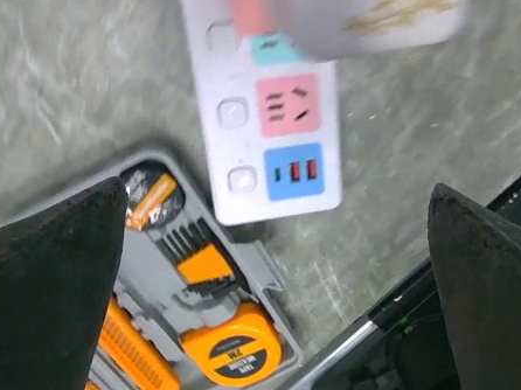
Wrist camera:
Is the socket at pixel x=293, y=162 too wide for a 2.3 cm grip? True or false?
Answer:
True.
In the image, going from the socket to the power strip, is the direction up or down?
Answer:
Up.
